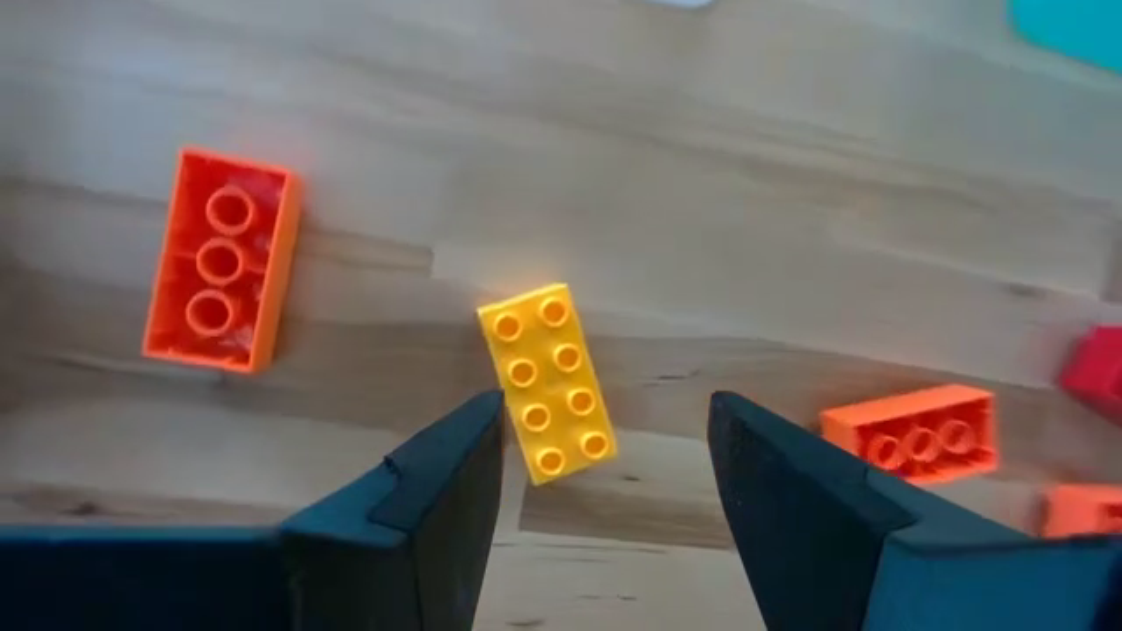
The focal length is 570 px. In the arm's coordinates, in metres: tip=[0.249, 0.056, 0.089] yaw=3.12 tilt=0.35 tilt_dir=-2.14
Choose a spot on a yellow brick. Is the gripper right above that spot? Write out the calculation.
Yellow brick: pixel (532, 323)
Where the gripper would land: (548, 364)
Gap right in the image ≈ -0.005 m
Gap up in the image ≈ 0.014 m
Image right, in the arm's axes = (cos(yaw), sin(yaw)) = (cos(3.12), sin(3.12)) = (-1.000, 0.022)
Image up, in the arm's axes = (-sin(yaw), cos(yaw)) = (-0.022, -1.000)
Move = gap right · image right + gap up · image up = -0.005 · (-1.000, 0.022) + 0.014 · (-0.022, -1.000) = (0.005, -0.014) m
Goal = tip + move = (0.249, 0.056) + (0.005, -0.014) = (0.254, 0.042) m
Length of the move = √(0.005² + (-0.014)²) = 0.015 m
Lined up (within 0.02 m)? 0.015 < 0.02, so yes
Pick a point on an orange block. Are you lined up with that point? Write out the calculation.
Orange block: pixel (220, 288)
Where the gripper would land: (548, 364)
Gap right in the image ≈ -0.103 m
Gap up in the image ≈ 0.026 m
Image right, in the arm's axes = (cos(yaw), sin(yaw)) = (cos(3.12), sin(3.12)) = (-1.000, 0.022)
Image up, in the arm's axes = (-sin(yaw), cos(yaw)) = (-0.022, -1.000)
Move = gap right · image right + gap up · image up = -0.103 · (-1.000, 0.022) + 0.026 · (-0.022, -1.000) = (0.102, -0.028) m
Goal = tip + move = (0.249, 0.056) + (0.102, -0.028) = (0.351, 0.028) m
Length of the move = √(0.102² + (-0.028)²) = 0.106 m
Lined up (within 0.02 m)? 0.106 ≥ 0.02, so no
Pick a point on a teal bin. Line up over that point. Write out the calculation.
Teal bin: pixel (1070, 28)
Where the gripper would land: (548, 364)
Gap right in the image ≈ 0.231 m
Gap up in the image ≈ 0.137 m
Image right, in the arm's axes = (cos(yaw), sin(yaw)) = (cos(3.12), sin(3.12)) = (-1.000, 0.022)
Image up, in the arm's axes = (-sin(yaw), cos(yaw)) = (-0.022, -1.000)
Move = gap right · image right + gap up · image up = 0.231 · (-1.000, 0.022) + 0.137 · (-0.022, -1.000) = (-0.234, -0.132) m
Goal = tip + move = (0.249, 0.056) + (-0.234, -0.132) = (0.015, -0.076) m
Length of the move = √((-0.234)² + (-0.132)²) = 0.269 m
Already lined up (within 0.02 m)? 0.269 ≥ 0.02, so no
